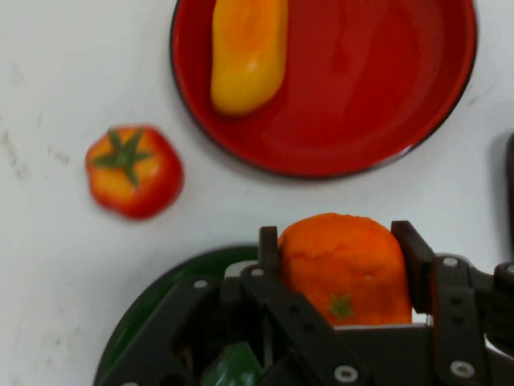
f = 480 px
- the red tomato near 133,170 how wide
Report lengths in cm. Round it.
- That'd be about 7 centimeters.
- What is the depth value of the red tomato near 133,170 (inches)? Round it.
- The camera is 14 inches from the red tomato near 133,170.
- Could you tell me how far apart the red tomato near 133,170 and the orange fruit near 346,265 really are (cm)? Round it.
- I'd say 23 centimeters.
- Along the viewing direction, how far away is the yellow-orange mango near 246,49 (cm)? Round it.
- That's 38 centimeters.
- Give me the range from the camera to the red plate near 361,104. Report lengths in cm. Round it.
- The depth is 40 centimeters.
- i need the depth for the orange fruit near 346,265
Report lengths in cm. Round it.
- Close to 16 centimeters.
